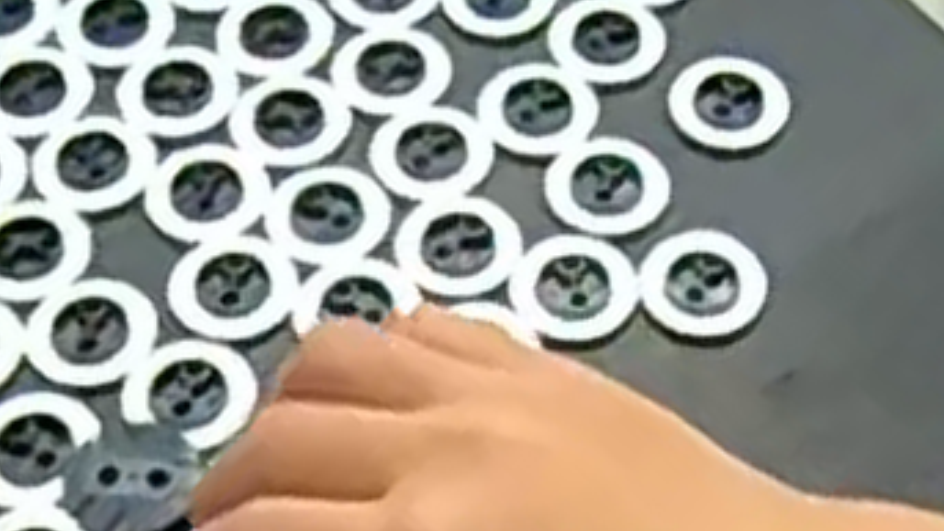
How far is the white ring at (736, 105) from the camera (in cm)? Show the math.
Endpoints: (666, 105), (791, 105)
Physical size ~ 3.0 cm
Size in the image = 791 - 666 = 125 px
Focal length ~ 2080 px
Depth = focal length * physical size / size in the image = 2080 * 3.0 / 125 = 49.9 cm
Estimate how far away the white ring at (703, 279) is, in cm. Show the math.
Endpoints: (638, 284), (768, 284)
Physical size ~ 3.0 cm
Size in the image = 768 - 638 = 130 px
Depth = focal length * physical size / size in the image = 2080 * 3.0 / 130 = 48.0 cm
